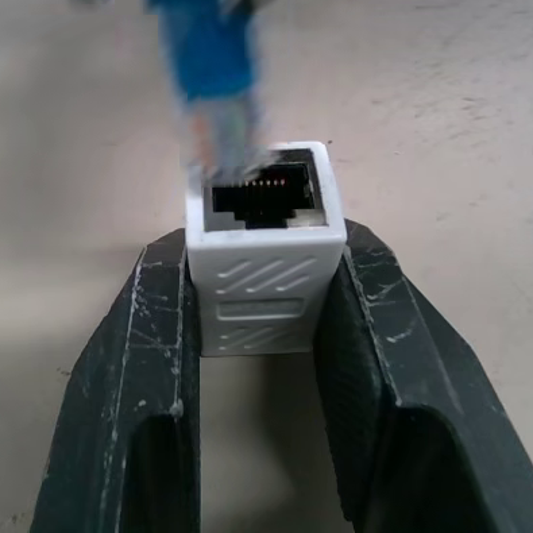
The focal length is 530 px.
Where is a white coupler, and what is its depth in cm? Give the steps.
Location: (265, 247)
Edge pixels: (186, 254), (345, 243)
Apparent size = √((345 - 186)² + (254 - 243)²) = 159 px
Actual size ≈ 2.1 cm
Distance = focal length × actual size / apparent size = 530 × 2.1 / 159 = 7.0 cm
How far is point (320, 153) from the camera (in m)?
0.079
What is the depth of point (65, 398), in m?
0.061
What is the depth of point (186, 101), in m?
0.068
